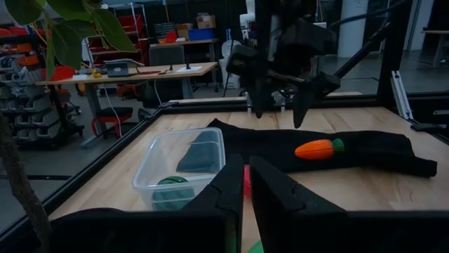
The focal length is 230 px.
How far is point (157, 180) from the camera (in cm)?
40.2
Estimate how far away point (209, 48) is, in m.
4.954
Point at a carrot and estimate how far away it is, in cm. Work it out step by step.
Position in the image: (318, 150)
Edges: (294, 153), (343, 146)
Size in pixels = sqrt((343 - 294)^2 + (153 - 146)^2) = 49 px
Physical size: about 9.5 cm
Distance from the camera = focal length * physical size / size in pixels = 230 * 9.5 / 49 = 44.6 cm
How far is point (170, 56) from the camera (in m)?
2.976
